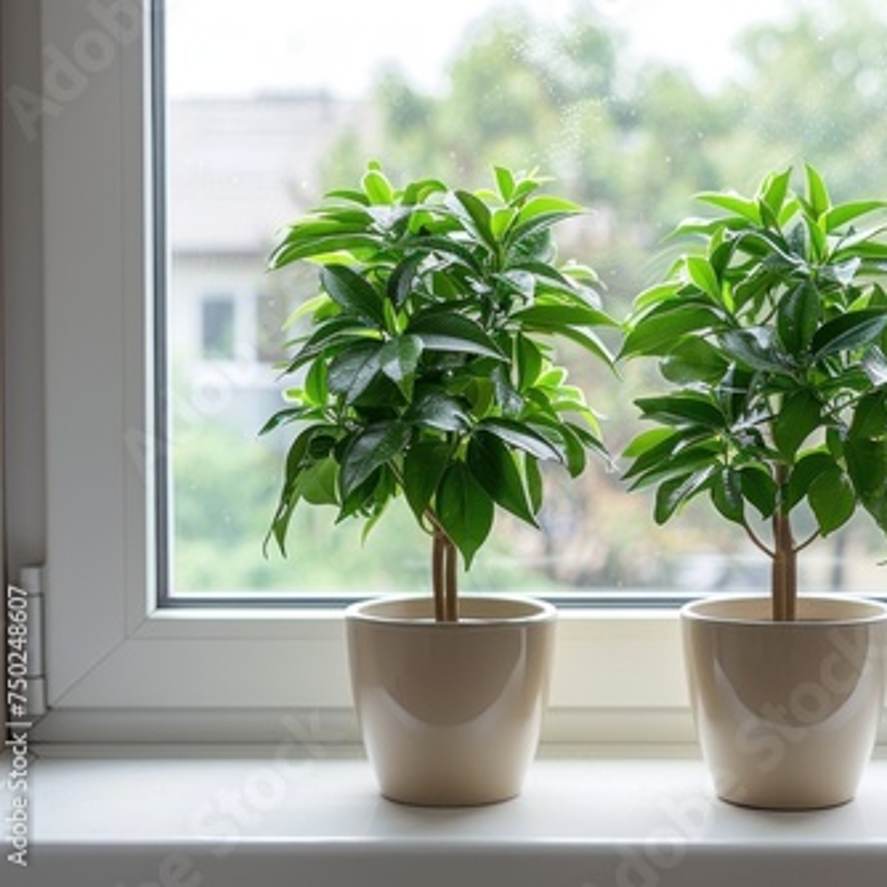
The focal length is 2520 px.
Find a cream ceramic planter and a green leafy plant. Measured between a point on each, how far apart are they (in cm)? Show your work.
Cream ceramic planter: at (787, 697), depth ≈ 150.0 cm
Green leafy plant: at (434, 362), depth ≈ 148.8 cm
Difference in the image plane ≈ 28.9 cm
Depth difference = 150.0 - 148.8 = 1.2 cm
Straight-line distance = √(difference in the image plane² + depth difference²) = √(28.9² + 1.2²) = 28.9 cm
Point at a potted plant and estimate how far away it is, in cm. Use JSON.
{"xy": [798, 460], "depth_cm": 150.9}
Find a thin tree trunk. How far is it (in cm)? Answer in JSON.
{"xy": [784, 559], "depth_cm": 154.8}
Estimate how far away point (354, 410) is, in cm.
149.6
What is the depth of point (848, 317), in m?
1.487
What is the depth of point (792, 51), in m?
1.671
